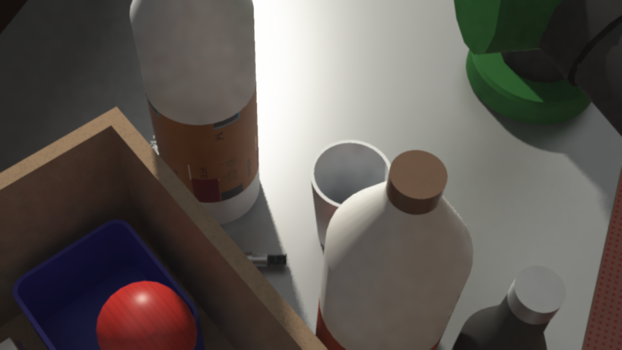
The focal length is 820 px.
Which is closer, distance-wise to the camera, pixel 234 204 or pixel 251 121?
pixel 251 121

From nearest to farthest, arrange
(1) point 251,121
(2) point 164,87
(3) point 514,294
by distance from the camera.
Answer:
(3) point 514,294 < (2) point 164,87 < (1) point 251,121

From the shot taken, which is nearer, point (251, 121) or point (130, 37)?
point (251, 121)

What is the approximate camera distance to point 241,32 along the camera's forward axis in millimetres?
572

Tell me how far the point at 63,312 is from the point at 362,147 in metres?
0.29

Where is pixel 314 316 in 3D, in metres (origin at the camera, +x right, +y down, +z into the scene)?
(0.003, 0.122, 0.711)

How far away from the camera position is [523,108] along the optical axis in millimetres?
812

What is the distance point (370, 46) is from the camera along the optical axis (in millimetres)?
882

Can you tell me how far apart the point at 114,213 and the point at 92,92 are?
195mm

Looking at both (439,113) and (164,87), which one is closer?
(164,87)

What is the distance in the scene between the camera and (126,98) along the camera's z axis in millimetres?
832

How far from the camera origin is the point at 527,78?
2.684 ft

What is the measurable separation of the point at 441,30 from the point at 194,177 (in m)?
0.36

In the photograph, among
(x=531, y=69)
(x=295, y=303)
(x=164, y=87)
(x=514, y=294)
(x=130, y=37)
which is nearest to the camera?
(x=514, y=294)

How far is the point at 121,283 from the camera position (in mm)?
715

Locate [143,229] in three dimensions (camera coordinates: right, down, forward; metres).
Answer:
(-0.148, 0.048, 0.726)

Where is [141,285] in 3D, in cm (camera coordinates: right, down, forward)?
(-11.8, 7.7, 57.6)

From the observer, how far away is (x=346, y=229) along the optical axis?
46.8 centimetres

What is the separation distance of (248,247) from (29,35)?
0.35m

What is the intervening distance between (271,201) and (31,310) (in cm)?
23.4

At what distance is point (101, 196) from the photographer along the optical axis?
0.66 metres

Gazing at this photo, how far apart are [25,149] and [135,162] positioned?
23.7 cm

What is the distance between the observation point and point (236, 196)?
0.73 m
